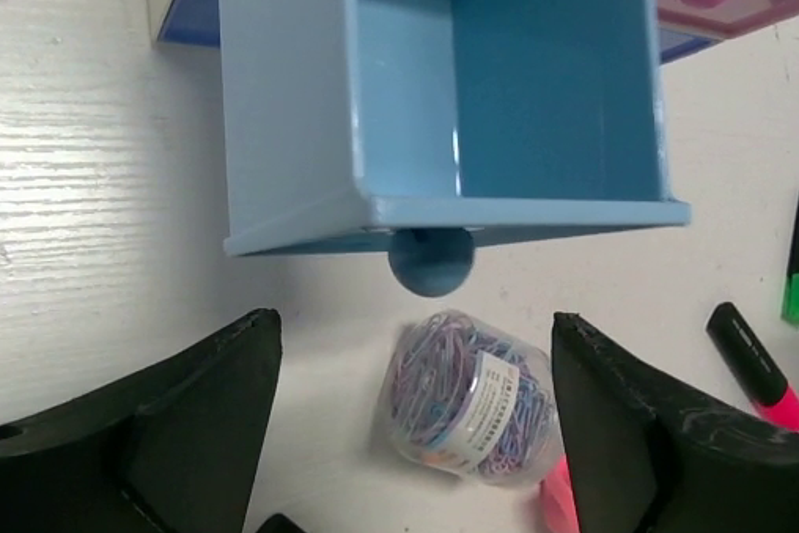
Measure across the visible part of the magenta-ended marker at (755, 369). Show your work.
Actual span ≈ 2.7 cm
Edge pixels: (739, 381), (773, 358)
Span in the image = sqrt((773 - 739)^2 + (381 - 358)^2) = 41 px
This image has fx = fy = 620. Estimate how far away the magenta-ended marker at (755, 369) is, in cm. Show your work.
Depth = focal length * actual span / span in the image = 620 * 2.7 / 41 = 40.8 cm
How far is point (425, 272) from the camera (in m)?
0.130
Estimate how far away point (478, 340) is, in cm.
22.7
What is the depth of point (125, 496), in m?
0.076
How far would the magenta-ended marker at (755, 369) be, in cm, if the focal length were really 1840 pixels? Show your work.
Depth = focal length * actual span / span in the image = 1840 * 2.7 / 41 = 121.2 cm
